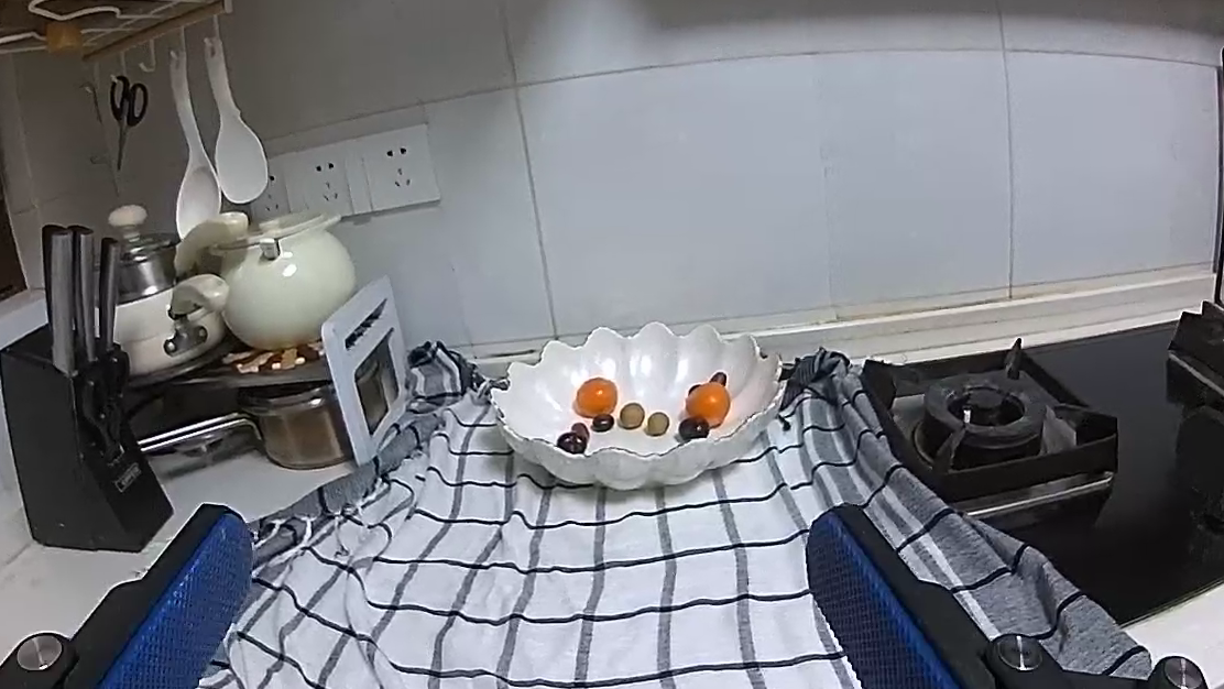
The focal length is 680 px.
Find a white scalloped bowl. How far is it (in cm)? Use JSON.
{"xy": [655, 365], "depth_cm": 75.4}
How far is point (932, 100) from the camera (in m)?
0.653
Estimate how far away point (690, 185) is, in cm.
73.3
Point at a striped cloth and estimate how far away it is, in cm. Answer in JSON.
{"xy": [502, 684], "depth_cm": 38.8}
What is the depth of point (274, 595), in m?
0.499
